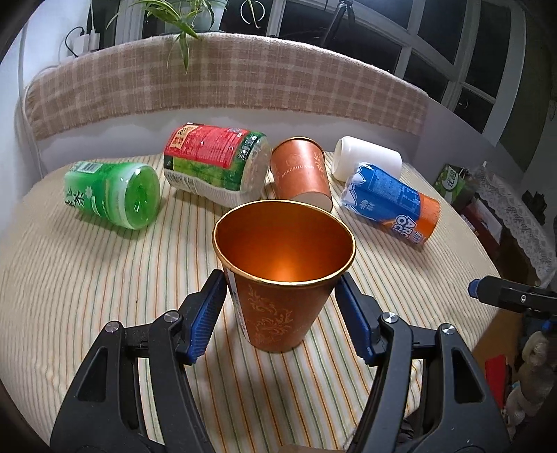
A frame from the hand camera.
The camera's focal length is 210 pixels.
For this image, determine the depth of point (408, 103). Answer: 38.7 cm
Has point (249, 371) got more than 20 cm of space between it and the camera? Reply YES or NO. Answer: NO
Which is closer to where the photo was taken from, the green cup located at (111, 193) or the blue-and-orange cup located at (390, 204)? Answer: The green cup
